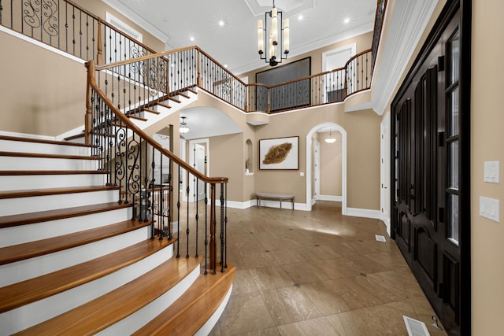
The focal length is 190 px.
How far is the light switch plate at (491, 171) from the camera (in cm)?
99.7
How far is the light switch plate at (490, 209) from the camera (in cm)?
100.7
